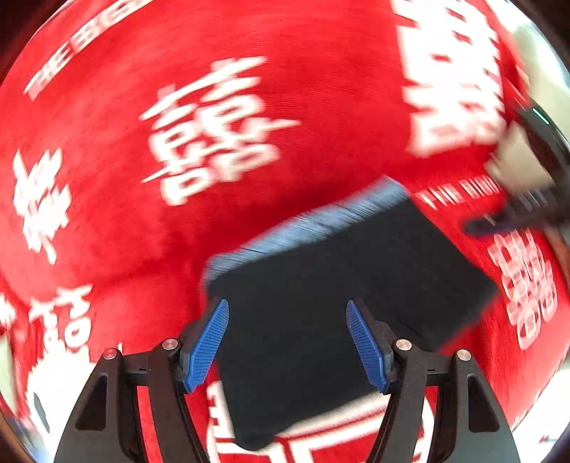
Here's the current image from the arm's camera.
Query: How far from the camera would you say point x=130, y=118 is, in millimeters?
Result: 182mm.
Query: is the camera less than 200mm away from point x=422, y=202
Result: No.
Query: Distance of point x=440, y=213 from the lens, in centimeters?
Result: 30.2cm.
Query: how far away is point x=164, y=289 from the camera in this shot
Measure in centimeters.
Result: 33.7cm.
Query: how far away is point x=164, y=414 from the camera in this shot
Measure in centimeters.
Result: 4.0cm.
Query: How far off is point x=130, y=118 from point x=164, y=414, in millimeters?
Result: 286mm.
